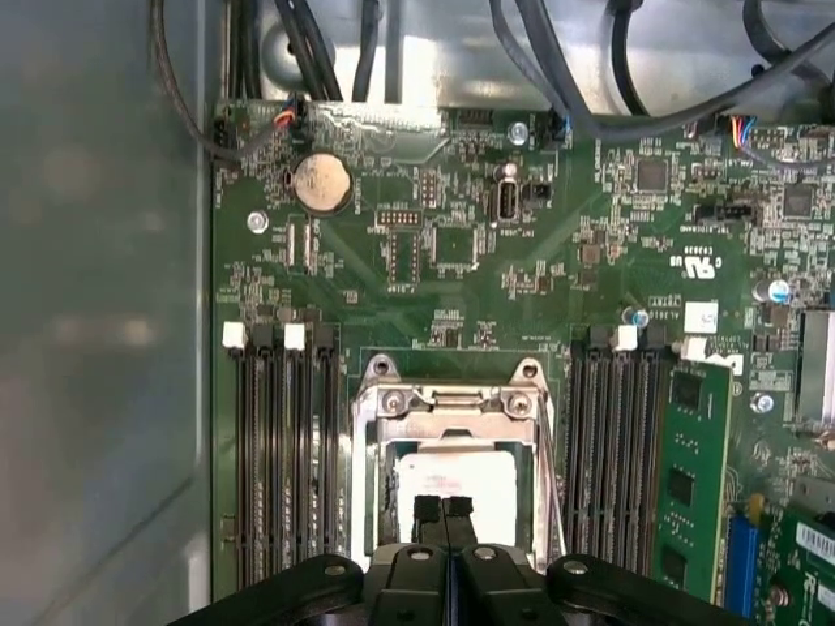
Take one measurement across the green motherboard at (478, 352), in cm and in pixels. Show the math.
Real span ≈ 22.7 cm
Opposite edges: (213, 350), (818, 355)
Span in the image = √((818 - 213)² + (355 - 350)²) = 605 px
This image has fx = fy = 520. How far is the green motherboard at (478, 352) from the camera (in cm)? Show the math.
Depth = focal length · real span / span in the image = 520 · 22.7 / 605 = 19.5 cm
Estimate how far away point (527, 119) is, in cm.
19.1
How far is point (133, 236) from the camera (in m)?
0.137
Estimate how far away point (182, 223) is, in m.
0.168
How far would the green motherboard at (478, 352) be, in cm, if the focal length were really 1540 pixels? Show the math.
Depth = focal length · real span / span in the image = 1540 · 22.7 / 605 = 57.8 cm
